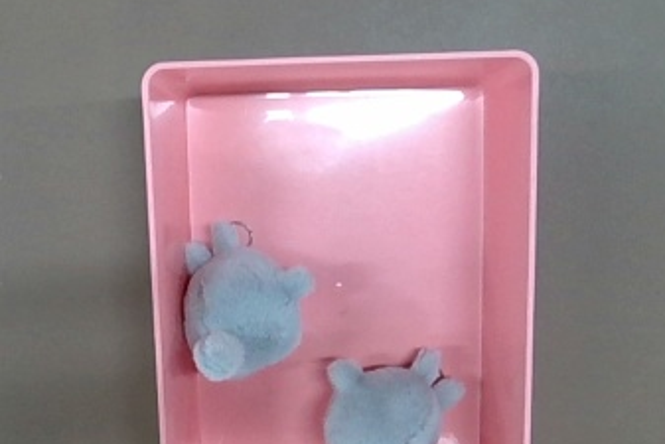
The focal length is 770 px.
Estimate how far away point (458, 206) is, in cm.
56.8
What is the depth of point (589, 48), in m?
0.546
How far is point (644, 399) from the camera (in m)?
0.584
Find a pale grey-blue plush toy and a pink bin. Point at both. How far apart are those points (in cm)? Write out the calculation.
Pale grey-blue plush toy: at (383, 415), depth ≈ 52.8 cm
Pink bin: at (379, 172), depth ≈ 56.7 cm
Gap in the image plane ≈ 17.3 cm
Depth gap = 56.7 - 52.8 = 3.9 cm
Distance = sqrt(gap in the image plane^2 + depth gap^2) = sqrt(17.3^2 + 3.9^2) = 17.7 cm
